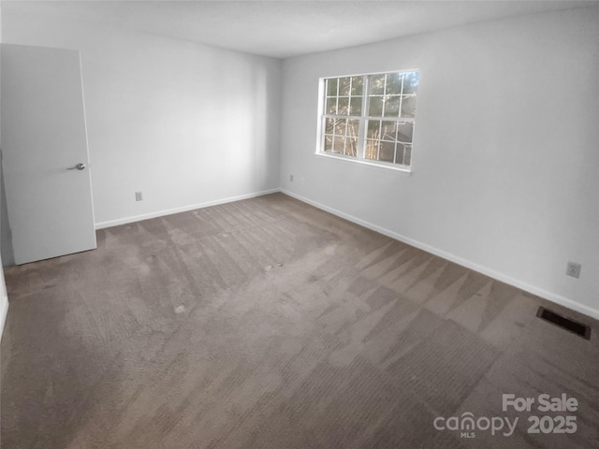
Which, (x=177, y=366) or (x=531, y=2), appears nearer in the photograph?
(x=177, y=366)

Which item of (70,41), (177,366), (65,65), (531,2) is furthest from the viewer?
(70,41)

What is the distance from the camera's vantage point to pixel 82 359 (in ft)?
6.71

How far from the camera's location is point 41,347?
84.0 inches

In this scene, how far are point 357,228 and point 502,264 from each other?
1.73 metres

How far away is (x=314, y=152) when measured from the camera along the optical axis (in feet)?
16.9

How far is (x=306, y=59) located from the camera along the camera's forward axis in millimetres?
4973

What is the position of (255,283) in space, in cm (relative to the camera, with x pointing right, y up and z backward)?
(-40, -53, -302)

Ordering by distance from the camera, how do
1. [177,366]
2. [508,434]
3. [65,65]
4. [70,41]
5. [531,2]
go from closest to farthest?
[508,434]
[177,366]
[531,2]
[65,65]
[70,41]

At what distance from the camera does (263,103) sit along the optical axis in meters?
5.43

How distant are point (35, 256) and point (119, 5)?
2449mm

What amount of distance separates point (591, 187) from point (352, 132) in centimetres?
279

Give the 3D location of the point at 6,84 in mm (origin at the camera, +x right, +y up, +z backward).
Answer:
(-2445, 1166, -2814)

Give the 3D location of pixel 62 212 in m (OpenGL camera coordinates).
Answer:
(-2.30, 0.11, -3.27)

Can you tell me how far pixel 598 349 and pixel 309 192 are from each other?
12.8 ft

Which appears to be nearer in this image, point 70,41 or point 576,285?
point 576,285

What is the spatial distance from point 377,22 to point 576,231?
2480mm

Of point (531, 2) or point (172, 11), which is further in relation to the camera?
point (172, 11)

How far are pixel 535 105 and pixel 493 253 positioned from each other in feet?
4.39

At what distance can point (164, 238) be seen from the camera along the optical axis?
396 centimetres

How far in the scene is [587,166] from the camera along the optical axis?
2.58m

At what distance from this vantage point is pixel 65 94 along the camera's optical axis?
3.06 metres

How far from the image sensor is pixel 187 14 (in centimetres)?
316
